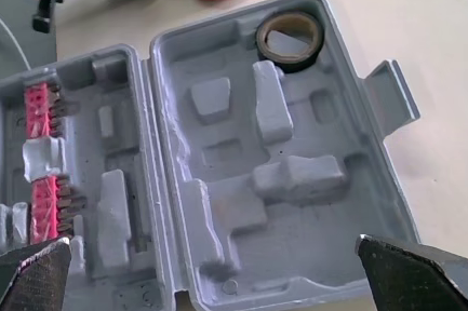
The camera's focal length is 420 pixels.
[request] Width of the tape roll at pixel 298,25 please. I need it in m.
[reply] About 0.041 metres
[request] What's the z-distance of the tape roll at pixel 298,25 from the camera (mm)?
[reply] About 279 millimetres
